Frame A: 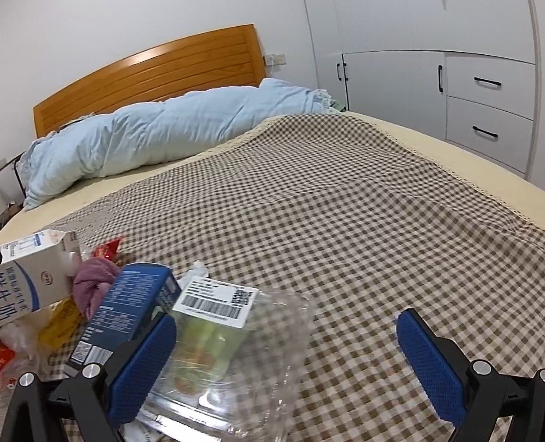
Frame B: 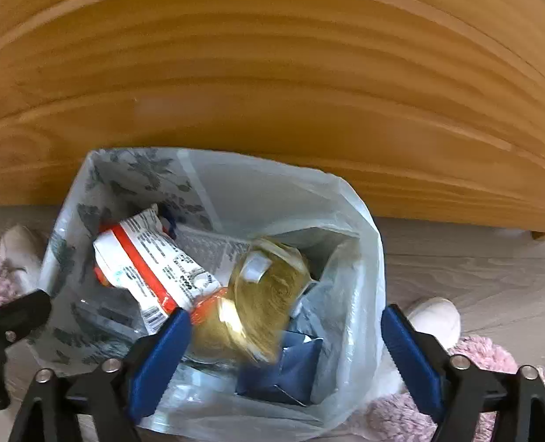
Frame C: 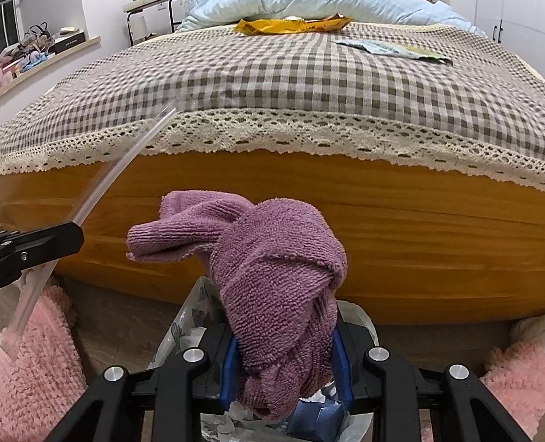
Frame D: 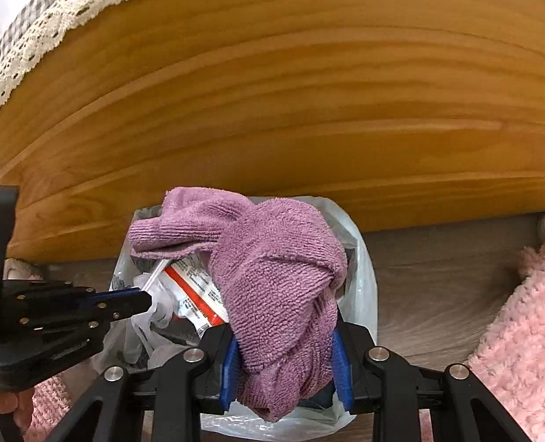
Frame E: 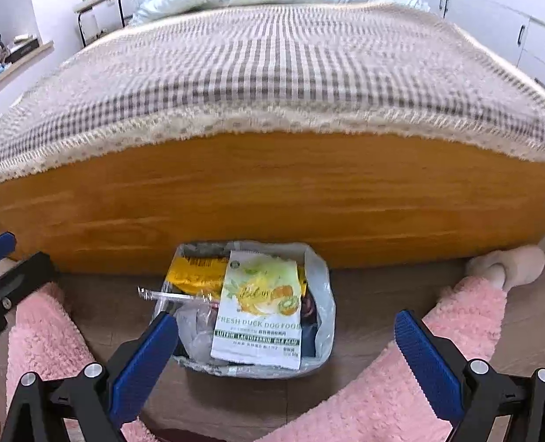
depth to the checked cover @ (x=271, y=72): 10.4 inches.
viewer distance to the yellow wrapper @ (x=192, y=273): 16.6 inches.
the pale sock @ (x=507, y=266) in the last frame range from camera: 17.9 inches.
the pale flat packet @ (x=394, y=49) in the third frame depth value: 10.2 inches.
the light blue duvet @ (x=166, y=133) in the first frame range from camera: 29.5 inches.
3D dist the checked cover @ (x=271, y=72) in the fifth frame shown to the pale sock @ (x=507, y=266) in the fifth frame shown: 25.6 inches.
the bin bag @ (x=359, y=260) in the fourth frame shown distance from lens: 7.4 inches.
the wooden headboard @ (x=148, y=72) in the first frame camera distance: 56.9 inches.
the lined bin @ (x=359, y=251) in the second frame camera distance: 7.6 inches.
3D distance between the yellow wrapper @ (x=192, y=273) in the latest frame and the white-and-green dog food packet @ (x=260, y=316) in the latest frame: 5.3 inches.
